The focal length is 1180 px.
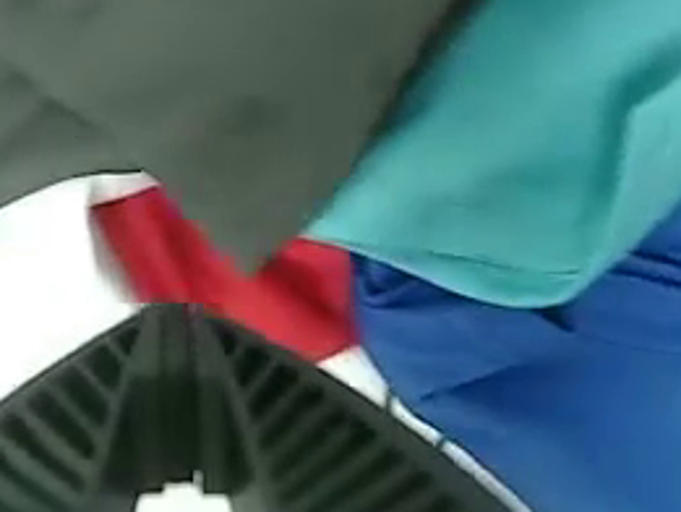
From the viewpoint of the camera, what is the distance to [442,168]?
0.843 ft

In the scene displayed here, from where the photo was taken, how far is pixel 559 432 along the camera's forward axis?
295 mm

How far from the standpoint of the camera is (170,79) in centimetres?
26.4

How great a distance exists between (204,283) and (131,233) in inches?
0.87

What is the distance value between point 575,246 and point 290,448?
0.524 ft

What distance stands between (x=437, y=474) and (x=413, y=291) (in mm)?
183

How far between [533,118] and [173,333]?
14.7 centimetres

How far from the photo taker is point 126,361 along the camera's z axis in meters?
0.119

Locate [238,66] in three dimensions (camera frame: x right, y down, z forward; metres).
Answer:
(-0.023, -0.042, 0.260)

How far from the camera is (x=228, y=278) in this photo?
0.970ft

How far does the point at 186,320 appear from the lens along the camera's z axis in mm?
128

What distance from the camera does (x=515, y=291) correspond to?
0.851ft

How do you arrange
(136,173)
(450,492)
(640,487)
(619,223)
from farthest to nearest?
1. (640,487)
2. (136,173)
3. (619,223)
4. (450,492)

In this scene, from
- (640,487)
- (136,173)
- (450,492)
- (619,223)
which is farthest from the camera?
(640,487)

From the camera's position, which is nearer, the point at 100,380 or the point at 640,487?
the point at 100,380

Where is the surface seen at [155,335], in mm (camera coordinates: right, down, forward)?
(-19, 8, 124)

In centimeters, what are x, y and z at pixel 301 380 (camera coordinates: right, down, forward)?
(-0.4, 1.2, 11.6)

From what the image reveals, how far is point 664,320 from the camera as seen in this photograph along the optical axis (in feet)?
0.983

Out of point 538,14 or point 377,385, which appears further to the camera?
point 377,385

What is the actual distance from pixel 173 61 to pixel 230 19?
17mm

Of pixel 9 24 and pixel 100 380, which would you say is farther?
pixel 9 24

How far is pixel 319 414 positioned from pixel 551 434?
0.630ft

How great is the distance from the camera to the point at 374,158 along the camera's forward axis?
0.258m
